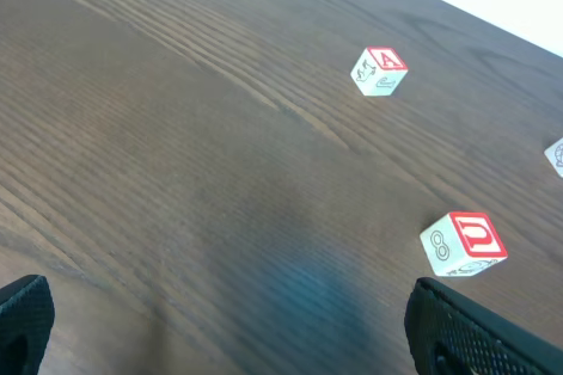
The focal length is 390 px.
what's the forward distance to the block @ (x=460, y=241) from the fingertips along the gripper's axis Around 4.5 in forward.
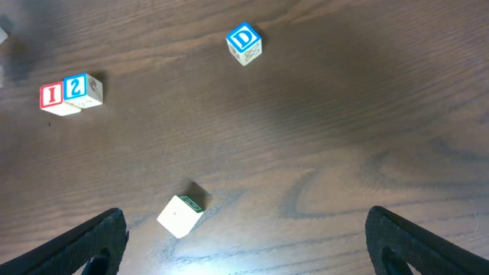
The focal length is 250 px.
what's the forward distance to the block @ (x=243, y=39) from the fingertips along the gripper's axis Around 8.8 in forward.
